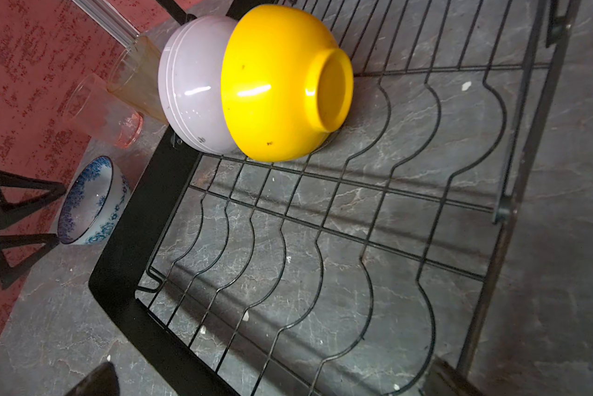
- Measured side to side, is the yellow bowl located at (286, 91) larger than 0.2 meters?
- Nope.
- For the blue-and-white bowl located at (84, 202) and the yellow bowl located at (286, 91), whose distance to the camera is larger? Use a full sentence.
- Of the blue-and-white bowl located at (84, 202) and the yellow bowl located at (286, 91), the more remote from the camera is the blue-and-white bowl.
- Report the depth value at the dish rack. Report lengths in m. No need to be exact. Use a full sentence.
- The camera is separated from the dish rack by 0.25 meters.
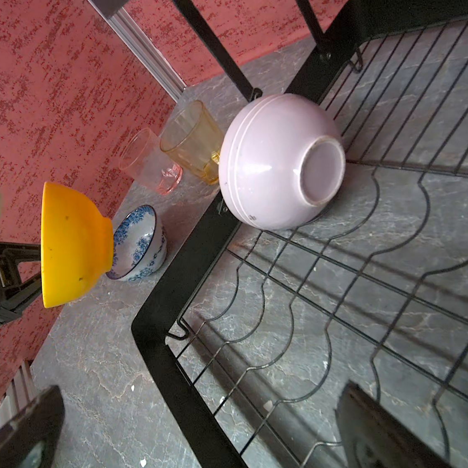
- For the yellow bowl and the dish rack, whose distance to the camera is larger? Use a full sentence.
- Of the yellow bowl and the dish rack, the more remote from the camera is the yellow bowl.
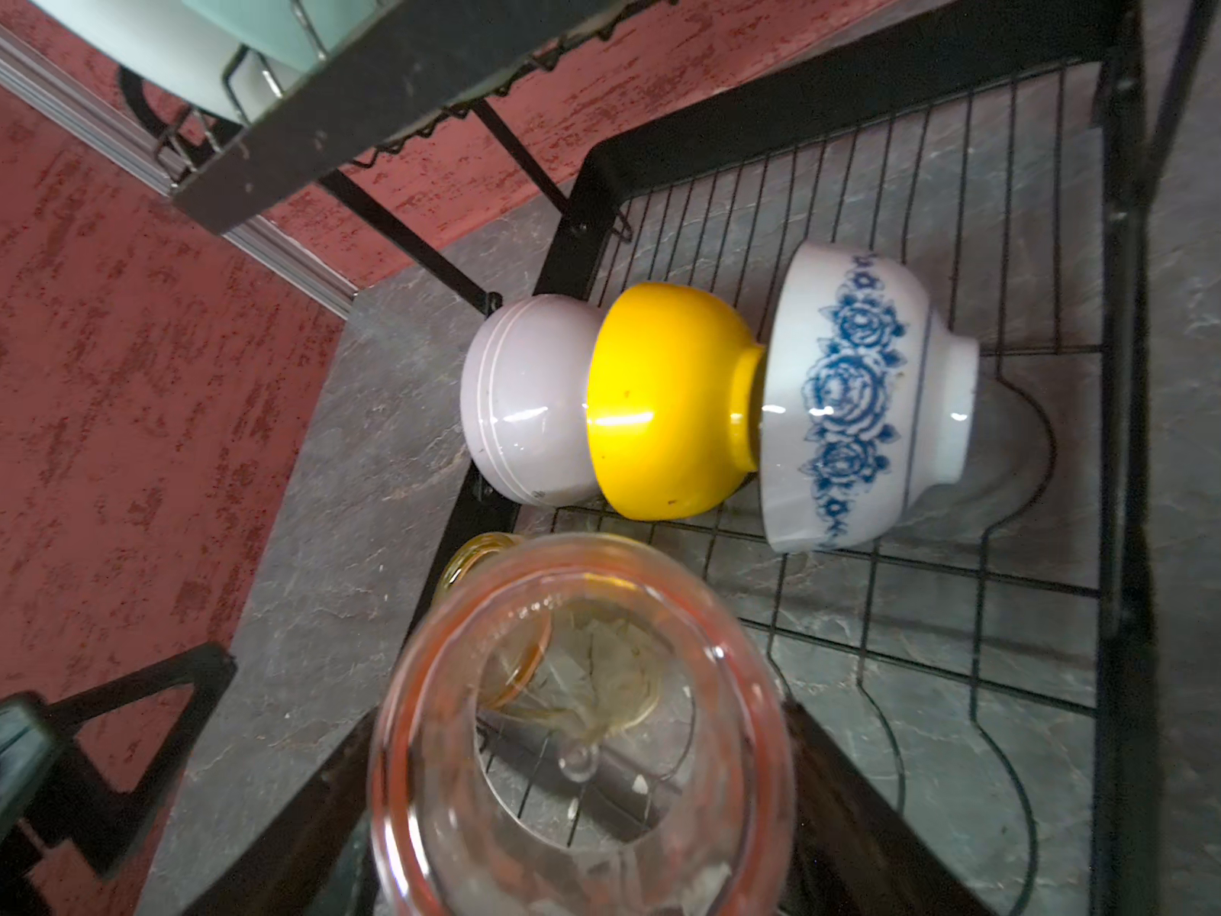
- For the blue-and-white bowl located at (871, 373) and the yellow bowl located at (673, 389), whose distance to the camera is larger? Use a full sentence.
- Of the blue-and-white bowl located at (871, 373) and the yellow bowl located at (673, 389), the more remote from the camera is the yellow bowl.
